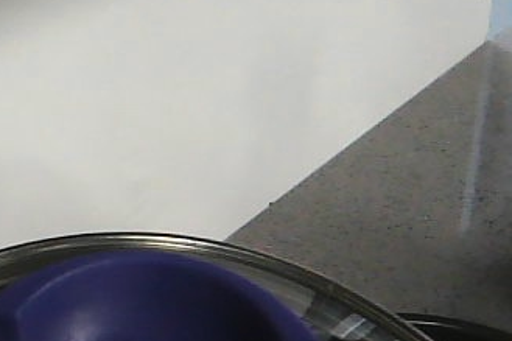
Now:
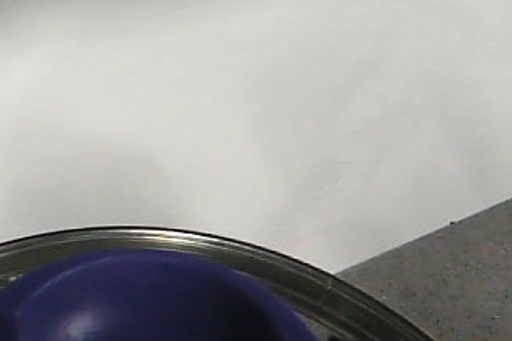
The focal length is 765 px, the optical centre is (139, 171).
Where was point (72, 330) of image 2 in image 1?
moved
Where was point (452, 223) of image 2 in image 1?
[266, 204]
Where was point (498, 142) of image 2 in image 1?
[286, 120]
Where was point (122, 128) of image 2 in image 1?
out of view
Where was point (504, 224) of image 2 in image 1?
[313, 194]
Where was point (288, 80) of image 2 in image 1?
[41, 121]
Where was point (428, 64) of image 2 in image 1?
[186, 69]
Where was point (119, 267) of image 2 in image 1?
moved
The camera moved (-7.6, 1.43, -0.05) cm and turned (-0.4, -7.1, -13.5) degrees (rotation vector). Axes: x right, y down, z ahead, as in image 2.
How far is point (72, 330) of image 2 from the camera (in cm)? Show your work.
In image 1: it moved, so can't triangulate
Depth by eye ≈ 12.9 cm
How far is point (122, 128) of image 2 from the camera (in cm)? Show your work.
In image 1: out of view, so can't triangulate
Depth by eye ≈ 37.7 cm
